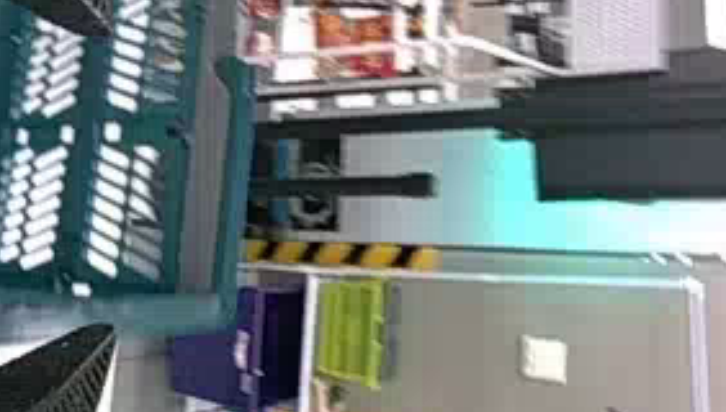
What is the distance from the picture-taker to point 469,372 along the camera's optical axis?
198.4 cm

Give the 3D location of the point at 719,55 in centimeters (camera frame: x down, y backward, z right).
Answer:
(-33.4, -124.6, 78.5)

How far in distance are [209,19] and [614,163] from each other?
1.101m

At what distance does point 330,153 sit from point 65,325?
2096mm

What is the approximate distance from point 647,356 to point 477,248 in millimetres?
627

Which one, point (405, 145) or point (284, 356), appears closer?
point (284, 356)

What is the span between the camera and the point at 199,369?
179.6 cm

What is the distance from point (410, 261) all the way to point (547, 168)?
82.1 cm

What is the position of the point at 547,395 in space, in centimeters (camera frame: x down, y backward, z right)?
(61.9, -189.0, 60.0)

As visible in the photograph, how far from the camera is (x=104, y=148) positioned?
40.6 centimetres

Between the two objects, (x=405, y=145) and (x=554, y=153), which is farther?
(x=405, y=145)

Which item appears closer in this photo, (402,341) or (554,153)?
(554,153)

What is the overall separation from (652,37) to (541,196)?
0.430m

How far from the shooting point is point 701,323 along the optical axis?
1635mm

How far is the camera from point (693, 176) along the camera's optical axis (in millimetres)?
1225

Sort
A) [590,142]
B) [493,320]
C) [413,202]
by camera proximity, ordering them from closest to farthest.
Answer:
[590,142]
[493,320]
[413,202]

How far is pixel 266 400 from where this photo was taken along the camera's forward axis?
5.852 ft

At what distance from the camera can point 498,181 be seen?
207.7 centimetres

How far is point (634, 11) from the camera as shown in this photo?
50.16 inches

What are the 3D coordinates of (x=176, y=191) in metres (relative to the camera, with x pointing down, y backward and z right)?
(-0.010, -0.379, -0.129)

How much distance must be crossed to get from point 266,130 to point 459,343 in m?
1.042

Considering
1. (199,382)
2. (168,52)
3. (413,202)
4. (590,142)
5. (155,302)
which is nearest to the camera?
(155,302)

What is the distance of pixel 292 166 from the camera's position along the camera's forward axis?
237.3 cm
